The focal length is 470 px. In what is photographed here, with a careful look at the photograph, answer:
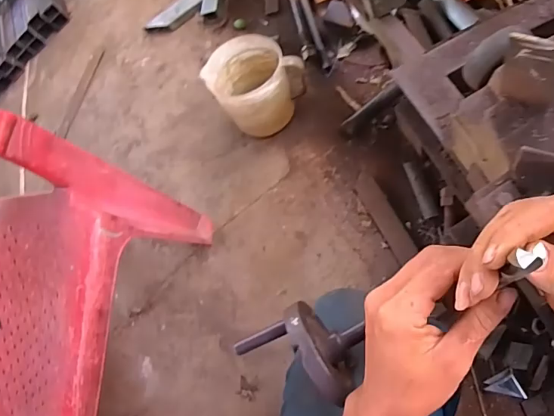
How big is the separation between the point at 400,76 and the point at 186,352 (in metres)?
0.625

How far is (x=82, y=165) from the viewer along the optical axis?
59.7 cm

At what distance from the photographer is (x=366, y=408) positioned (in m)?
0.288

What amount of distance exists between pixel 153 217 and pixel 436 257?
523 millimetres

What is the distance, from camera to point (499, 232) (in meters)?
0.206

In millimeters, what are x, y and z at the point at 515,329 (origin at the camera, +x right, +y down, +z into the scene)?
(377, 196, 655)

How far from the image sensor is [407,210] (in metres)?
0.779

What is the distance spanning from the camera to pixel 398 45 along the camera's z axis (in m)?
0.658

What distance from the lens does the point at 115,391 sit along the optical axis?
2.969 ft

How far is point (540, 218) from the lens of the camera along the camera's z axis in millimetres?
199

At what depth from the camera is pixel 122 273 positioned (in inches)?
36.66

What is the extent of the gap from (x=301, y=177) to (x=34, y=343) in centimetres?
55.7

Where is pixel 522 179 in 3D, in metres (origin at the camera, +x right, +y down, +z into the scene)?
(0.220, -0.029, 0.379)

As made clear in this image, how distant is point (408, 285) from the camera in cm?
26.5

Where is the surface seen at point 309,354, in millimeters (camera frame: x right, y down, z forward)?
(21, 109, 337)
